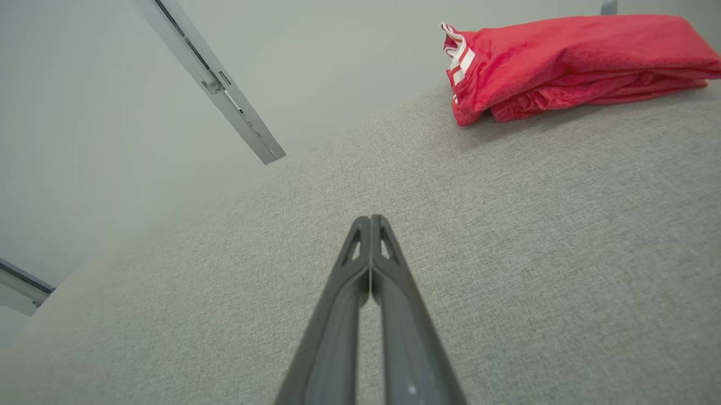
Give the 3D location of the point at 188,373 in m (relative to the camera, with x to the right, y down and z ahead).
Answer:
(-0.137, 0.137, 0.216)

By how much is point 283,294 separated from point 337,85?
0.63 metres

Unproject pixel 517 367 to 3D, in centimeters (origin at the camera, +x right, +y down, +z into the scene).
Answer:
(8.1, 8.5, 14.0)

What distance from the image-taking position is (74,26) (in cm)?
56.4

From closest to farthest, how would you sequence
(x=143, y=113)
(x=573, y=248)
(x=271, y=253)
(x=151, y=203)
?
1. (x=573, y=248)
2. (x=271, y=253)
3. (x=143, y=113)
4. (x=151, y=203)

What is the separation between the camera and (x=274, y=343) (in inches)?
7.99

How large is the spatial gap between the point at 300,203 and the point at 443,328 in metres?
0.20

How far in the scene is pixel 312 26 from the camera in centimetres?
64.1

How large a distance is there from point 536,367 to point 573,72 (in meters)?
0.22

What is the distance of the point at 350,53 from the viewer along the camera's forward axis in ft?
2.25

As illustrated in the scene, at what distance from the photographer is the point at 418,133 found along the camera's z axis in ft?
1.04

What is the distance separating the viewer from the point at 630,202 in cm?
17.0

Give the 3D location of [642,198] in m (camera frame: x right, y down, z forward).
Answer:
(0.179, -0.003, 0.168)

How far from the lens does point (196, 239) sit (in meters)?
0.36

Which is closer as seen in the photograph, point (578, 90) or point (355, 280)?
point (355, 280)

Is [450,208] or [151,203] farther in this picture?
[151,203]

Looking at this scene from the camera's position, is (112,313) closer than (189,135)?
Yes

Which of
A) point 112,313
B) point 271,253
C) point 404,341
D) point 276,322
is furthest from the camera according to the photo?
point 112,313

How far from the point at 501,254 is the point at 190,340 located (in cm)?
26.2

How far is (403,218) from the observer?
23.4cm

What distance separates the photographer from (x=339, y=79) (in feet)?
2.35

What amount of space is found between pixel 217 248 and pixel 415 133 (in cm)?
26.8

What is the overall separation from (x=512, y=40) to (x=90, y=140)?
990mm
